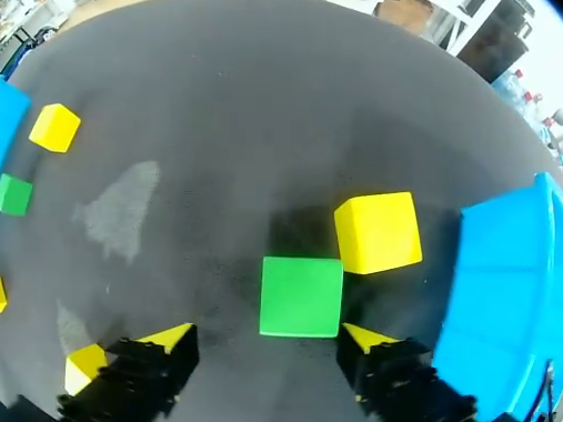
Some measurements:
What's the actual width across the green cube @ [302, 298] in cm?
Roughly 2.9 centimetres.
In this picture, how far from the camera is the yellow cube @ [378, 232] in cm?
Roughly 8.2 centimetres.
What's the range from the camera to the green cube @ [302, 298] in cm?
Roughly 8.0 centimetres.
